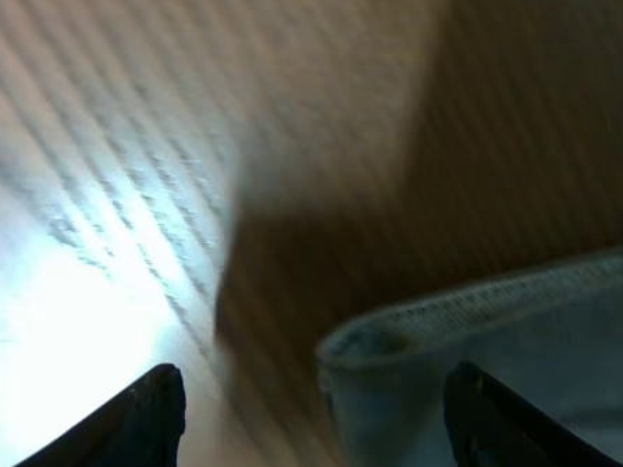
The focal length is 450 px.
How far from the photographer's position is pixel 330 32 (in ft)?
0.33

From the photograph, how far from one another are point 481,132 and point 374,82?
2.9 cm

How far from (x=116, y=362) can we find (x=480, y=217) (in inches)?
3.90

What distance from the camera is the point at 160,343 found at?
115mm

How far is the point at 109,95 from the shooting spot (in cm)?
10.1

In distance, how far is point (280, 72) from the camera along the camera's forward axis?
0.10 meters

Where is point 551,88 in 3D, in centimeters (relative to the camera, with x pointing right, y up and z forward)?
(5.8, 3.5, 10.7)

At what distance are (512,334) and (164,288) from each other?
0.09 meters

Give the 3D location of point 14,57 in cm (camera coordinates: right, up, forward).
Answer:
(-6.5, 3.9, 9.9)

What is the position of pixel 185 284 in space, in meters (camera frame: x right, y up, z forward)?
(-0.031, -0.012, 0.112)

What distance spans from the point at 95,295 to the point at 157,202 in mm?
28

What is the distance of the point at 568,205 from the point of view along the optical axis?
11.4 cm

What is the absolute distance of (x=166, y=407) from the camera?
0.09m

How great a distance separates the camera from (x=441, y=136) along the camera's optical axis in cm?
10.8

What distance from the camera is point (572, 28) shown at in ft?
0.34

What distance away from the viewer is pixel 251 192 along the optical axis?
108 millimetres

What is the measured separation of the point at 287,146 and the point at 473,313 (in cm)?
6.4
